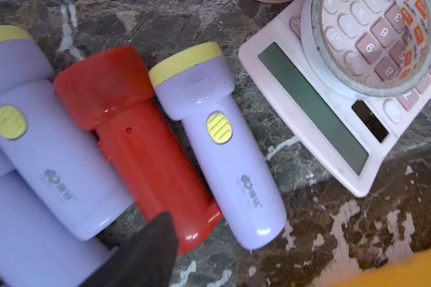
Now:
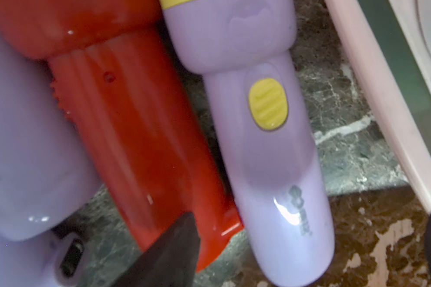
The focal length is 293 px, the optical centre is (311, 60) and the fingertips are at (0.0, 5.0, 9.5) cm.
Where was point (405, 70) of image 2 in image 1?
[304, 92]
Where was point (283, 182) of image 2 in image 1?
[236, 174]
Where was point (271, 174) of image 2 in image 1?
[227, 170]
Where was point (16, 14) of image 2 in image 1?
[79, 107]
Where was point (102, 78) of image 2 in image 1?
[125, 131]
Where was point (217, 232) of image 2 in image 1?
[203, 219]
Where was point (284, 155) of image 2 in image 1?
[234, 157]
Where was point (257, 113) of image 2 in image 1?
[214, 135]
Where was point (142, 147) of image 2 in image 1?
[151, 169]
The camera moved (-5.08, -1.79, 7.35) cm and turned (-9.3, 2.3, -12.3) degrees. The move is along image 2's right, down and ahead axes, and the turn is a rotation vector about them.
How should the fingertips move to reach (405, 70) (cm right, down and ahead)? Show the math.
In image 1: (304, 92)
Lens distortion: small
Corrected for the turn = (304, 92) rotated by (9.3, -2.3, 12.3) degrees = (291, 41)
Parallax in x = 291 - 405 = -114 px
Pixels from centre = 291 - 311 = -20 px
Depth = (focal length × move right - pixels from centre × move ahead) / parallax = (293 × (-5.08) - (-20) × 7.35) / (-114) = (-1488.44 - (-147)) / (-114) = -1341.44 / (-114) = 11.8 cm
Right of the camera = (x - centre x) × depth / focal length = (405 - 311) × 11.8 / 293 = 3.8 cm
Down from the camera = (y - centre y) × depth / focal length = (70 - 60) × 11.8 / 293 = 0.4 cm
From the fingertips = (right, down, depth) - fingertips = (3.8, 0.4, 11.8) - (0.0, 5.0, 9.5) = (3.8, -4.6, 2.3) cm
Would closing now pinch that exact spot? no
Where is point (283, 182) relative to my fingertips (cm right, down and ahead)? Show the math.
In image 1: (236, 174)
Lens distortion: small
Corrected for the turn = (236, 174) rotated by (9.3, -2.3, 12.3) degrees = (210, 105)
Parallax in y = 105 - 182 = -77 px
Pixels from centre = 105 - 60 = 45 px
Depth = (focal length × move down - pixels from centre × move ahead) / parallax = (293 × (-1.79) - 45 × 7.35) / (-77) = (-524.47 - 330.75) / (-77) = -855.22 / (-77) = 11.1 cm
Right of the camera ≈ -1.1 cm
Down from the camera ≈ 4.3 cm
From the fingertips = (right, down, depth) - fingertips = (-1.1, 4.3, 11.1) - (0.0, 5.0, 9.5) = (-1.1, -0.7, 1.6) cm
Would closing now pinch that exact spot? no
